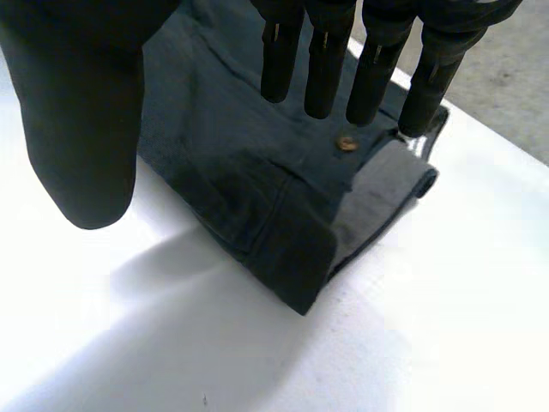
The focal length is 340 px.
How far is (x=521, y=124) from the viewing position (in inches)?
22.68

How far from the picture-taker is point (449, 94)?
633 millimetres

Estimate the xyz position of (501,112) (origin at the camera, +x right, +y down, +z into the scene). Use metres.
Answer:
(0.404, -0.160, 0.587)

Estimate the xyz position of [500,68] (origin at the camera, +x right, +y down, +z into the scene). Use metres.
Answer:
(0.385, -0.227, 0.563)

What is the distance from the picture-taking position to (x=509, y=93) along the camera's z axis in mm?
569

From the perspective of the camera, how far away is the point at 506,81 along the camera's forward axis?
0.565 meters

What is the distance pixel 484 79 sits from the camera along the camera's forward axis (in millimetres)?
585

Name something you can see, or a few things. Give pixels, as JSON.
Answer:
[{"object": "small brass button", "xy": [347, 142]}]

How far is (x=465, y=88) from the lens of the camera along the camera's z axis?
2.005 feet

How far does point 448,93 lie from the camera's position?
633 mm

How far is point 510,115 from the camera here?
0.582m
